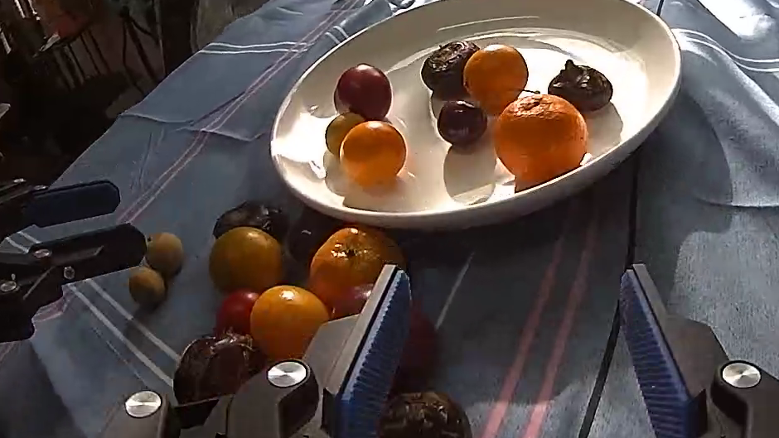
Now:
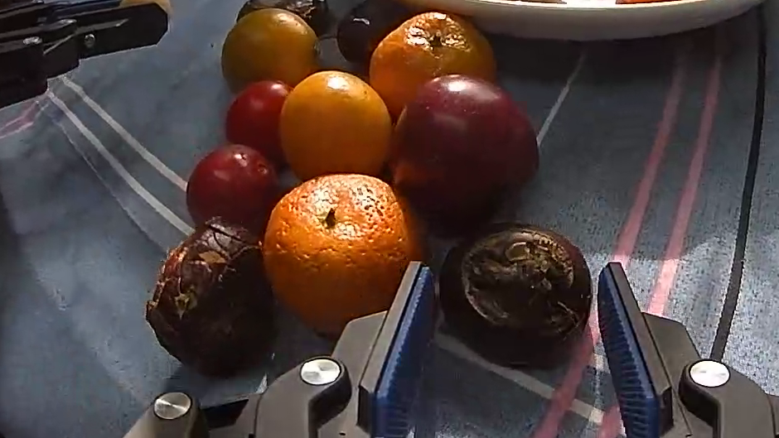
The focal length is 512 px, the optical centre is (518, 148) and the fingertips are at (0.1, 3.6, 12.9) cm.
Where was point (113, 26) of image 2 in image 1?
[91, 255]
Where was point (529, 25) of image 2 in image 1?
[429, 224]
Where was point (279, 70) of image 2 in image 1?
[250, 279]
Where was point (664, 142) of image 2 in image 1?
[542, 306]
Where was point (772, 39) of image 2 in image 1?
[646, 184]
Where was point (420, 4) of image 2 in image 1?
[341, 220]
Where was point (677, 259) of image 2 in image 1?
[547, 401]
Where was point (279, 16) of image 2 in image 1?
[245, 233]
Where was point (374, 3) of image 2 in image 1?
[312, 216]
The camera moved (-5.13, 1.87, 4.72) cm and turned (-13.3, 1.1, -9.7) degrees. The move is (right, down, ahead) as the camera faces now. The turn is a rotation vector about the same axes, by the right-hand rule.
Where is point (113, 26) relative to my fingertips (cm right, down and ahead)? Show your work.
Match in image 1: (91, 255)
Lens distortion: too large to triangulate
Estimated depth ≈ 15.4 cm
Right of the camera ≈ -16.4 cm
Down from the camera ≈ -4.9 cm
From the fingertips = (right, down, depth) - fingertips = (-16.4, -4.9, 15.4) - (0.1, 3.6, 12.9) = (-16.5, -8.5, 2.5) cm
Is that point where the fingertips would close? no
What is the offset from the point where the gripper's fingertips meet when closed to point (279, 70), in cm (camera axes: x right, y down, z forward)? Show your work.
Match in image 1: (250, 279)
Lens distortion: too large to triangulate
Estimated depth ≈ 17.1 cm
Right of the camera ≈ -8.7 cm
Down from the camera ≈ -2.8 cm
From the fingertips = (right, down, depth) - fingertips = (-8.7, -2.8, 17.1) - (0.1, 3.6, 12.9) = (-8.8, -6.4, 4.2) cm
Is that point where the fingertips would close? no
